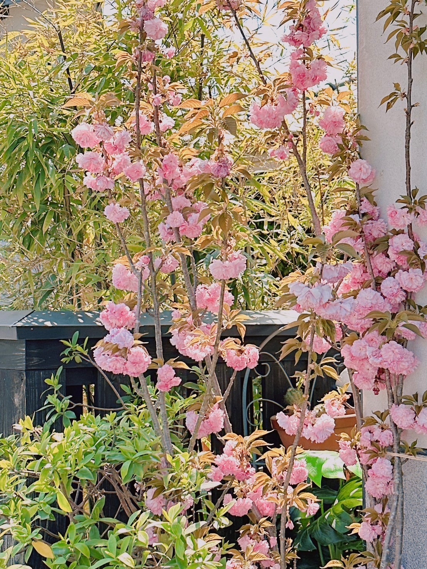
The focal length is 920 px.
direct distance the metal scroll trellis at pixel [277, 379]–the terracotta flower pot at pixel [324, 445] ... 0.4 m
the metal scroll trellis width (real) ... 0.4 m
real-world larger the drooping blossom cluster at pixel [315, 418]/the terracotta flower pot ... the terracotta flower pot
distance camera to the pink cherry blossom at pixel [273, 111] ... 2.6 m
